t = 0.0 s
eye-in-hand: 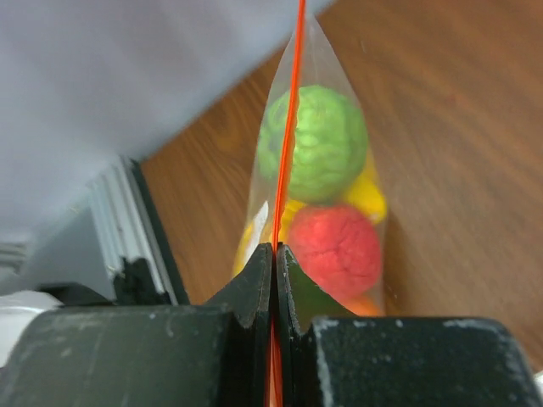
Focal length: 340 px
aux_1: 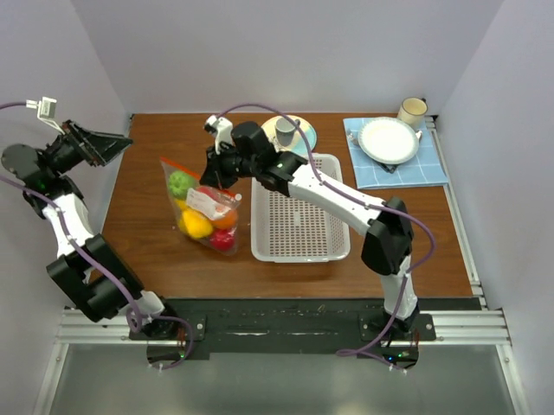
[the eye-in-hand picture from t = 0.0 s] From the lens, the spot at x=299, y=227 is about nineteen centimetres away.
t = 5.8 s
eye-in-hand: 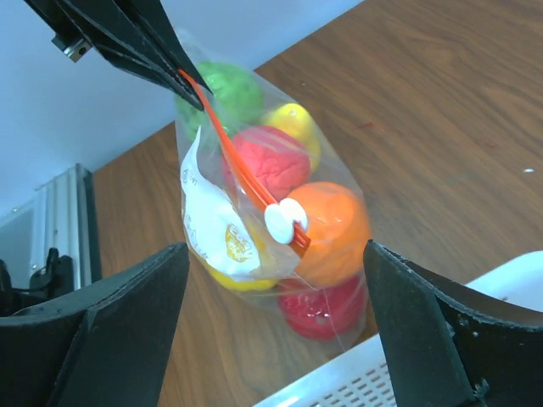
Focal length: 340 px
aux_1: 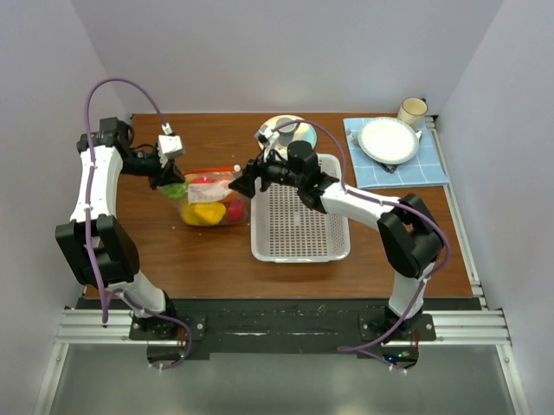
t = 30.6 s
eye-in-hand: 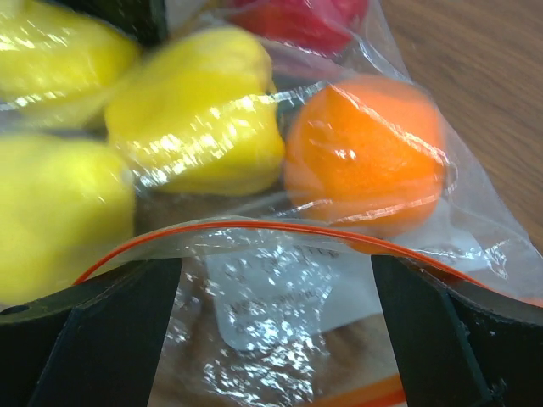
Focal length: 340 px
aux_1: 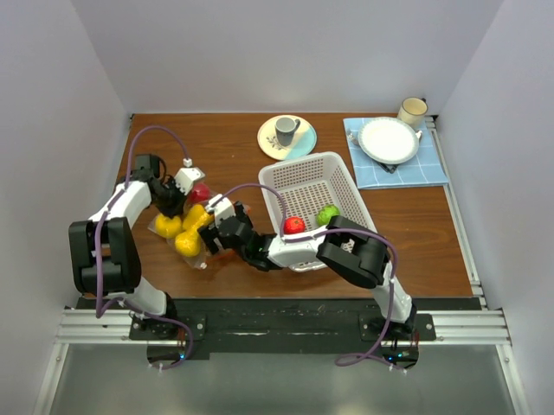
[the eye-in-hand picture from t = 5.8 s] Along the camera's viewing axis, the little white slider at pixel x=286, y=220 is thirteen centimetres out.
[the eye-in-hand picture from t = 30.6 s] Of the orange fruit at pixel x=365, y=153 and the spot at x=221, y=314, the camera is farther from the spot at x=221, y=314.
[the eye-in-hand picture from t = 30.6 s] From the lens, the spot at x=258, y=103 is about fourteen centimetres away.
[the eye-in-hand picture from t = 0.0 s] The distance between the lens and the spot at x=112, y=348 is three centimetres.
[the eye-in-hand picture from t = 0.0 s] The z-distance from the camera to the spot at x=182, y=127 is fifty-six centimetres.
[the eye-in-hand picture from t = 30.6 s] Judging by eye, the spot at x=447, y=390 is eight centimetres from the camera.
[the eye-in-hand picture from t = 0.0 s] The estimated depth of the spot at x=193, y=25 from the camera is forty-five centimetres.
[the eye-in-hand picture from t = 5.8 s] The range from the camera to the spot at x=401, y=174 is thirty-seven centimetres.
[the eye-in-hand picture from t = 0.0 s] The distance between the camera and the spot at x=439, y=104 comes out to thirty-seven centimetres.
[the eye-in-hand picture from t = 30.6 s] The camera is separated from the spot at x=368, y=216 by fourteen centimetres.
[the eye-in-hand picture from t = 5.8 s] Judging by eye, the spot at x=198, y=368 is thirty-five centimetres from the camera.
